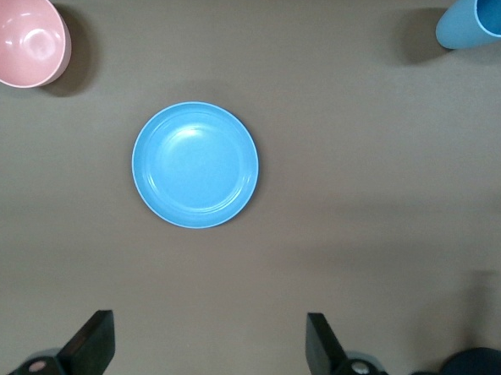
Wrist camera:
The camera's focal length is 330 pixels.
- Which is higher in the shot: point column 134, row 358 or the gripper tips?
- the gripper tips
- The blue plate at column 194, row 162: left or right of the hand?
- left
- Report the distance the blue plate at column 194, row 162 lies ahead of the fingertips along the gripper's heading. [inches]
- 14.8 in
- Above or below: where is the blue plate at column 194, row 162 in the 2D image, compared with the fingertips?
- above
